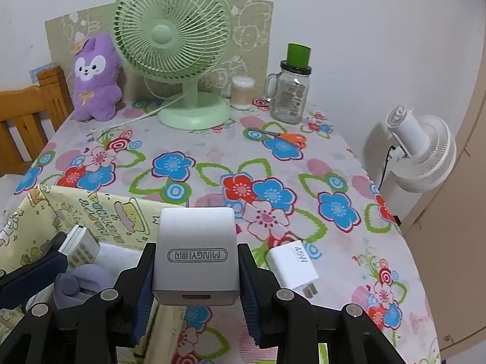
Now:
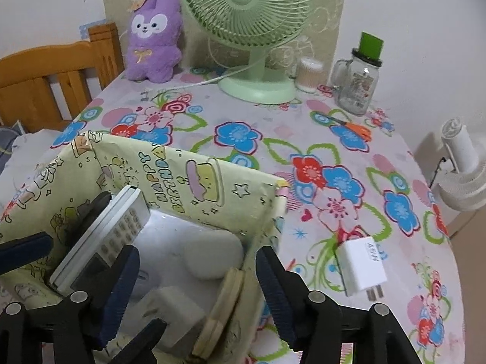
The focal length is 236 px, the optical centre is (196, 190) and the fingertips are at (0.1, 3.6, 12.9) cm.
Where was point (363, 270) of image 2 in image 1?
[290, 272]
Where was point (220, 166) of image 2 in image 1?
[139, 203]
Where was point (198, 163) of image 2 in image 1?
[122, 203]
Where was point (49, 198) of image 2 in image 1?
[16, 242]
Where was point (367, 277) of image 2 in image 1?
[296, 278]
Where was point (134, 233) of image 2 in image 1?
[88, 263]
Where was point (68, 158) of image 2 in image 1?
[27, 208]
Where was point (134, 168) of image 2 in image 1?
[79, 211]
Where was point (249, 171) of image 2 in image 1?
[163, 204]
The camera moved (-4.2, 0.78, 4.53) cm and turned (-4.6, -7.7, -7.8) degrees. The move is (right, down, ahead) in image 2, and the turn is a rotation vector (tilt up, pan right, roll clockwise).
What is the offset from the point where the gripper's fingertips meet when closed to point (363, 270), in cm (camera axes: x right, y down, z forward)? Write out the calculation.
Match in image 1: (290, 272)
Lens distortion: too large to triangulate
Estimated depth ~ 18.1 cm
Right of the camera ~ 16.5 cm
Down from the camera ~ 7.9 cm
From the fingertips = (right, down, depth) - fingertips = (16.5, 7.9, 18.1) - (0.1, 3.6, 12.9) = (16.4, 4.3, 5.2) cm
If I closed now, would that point be between the fingertips? no
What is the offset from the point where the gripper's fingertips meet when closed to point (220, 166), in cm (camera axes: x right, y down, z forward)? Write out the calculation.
Match in image 1: (139, 203)
Lens distortion: small
Corrected for the turn = (139, 203) rotated by (4.6, 7.7, 7.8) degrees = (172, 178)
Shift in x = 172 - 220 = -48 px
Pixels from centre = 172 - 196 = -24 px
Depth = (focal length * move right - pixels from centre * move ahead) / shift = (236 * (-4.2) - (-24) * 4.53) / (-48) = (-991.2 - (-108.72)) / (-48) = -882.48 / (-48) = 18.4 cm
Right of the camera = (x - centre x) * depth / focal length = (220 - 196) * 18.4 / 236 = 1.9 cm
Down from the camera = (y - centre y) * depth / focal length = (166 - 190) * 18.4 / 236 = -1.9 cm
From the fingertips = (right, down, depth) - fingertips = (1.9, -1.9, 18.4) - (0.1, 3.6, 12.9) = (1.8, -5.5, 5.5) cm
If I closed now, would that point be between the fingertips? no
